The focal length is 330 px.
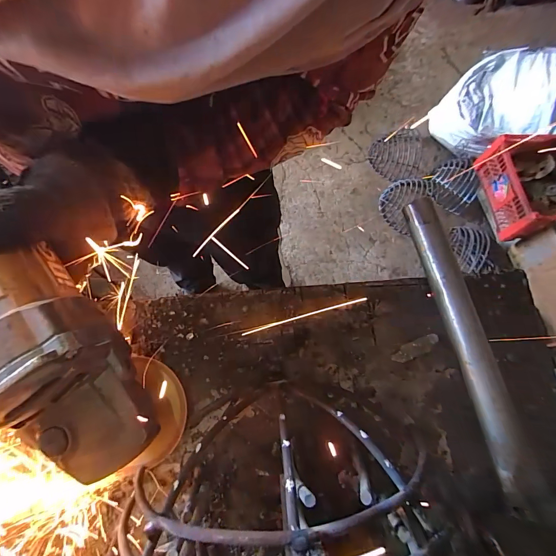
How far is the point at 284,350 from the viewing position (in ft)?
0.824

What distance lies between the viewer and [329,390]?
23.9 cm

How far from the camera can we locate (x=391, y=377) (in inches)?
9.61

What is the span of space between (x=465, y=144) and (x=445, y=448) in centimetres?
130.4

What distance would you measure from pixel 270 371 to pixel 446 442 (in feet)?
0.434

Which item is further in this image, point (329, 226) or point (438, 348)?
point (329, 226)

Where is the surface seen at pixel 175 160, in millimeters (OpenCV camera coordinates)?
(-80, -91, 256)

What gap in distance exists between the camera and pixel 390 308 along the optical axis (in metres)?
0.259

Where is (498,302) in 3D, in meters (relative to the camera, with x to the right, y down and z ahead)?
(0.168, 0.019, 0.255)

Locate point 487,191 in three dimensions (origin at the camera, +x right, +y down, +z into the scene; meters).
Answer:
(0.737, -0.303, 1.190)

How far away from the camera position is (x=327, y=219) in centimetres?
130.9

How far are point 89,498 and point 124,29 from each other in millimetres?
275

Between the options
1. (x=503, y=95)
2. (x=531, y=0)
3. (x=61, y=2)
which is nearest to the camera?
(x=61, y=2)

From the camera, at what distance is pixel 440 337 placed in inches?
9.80

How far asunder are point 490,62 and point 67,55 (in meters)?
1.373

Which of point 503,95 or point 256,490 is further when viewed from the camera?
point 503,95

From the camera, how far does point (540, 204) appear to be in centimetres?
113.3

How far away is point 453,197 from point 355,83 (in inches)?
46.98

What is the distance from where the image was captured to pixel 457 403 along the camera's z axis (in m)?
0.234

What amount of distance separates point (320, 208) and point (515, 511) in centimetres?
119.2

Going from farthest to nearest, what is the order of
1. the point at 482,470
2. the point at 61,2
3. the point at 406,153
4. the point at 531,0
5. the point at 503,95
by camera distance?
the point at 531,0
the point at 406,153
the point at 503,95
the point at 482,470
the point at 61,2

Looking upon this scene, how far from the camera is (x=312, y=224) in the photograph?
130.1 centimetres

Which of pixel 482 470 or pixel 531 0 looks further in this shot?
pixel 531 0
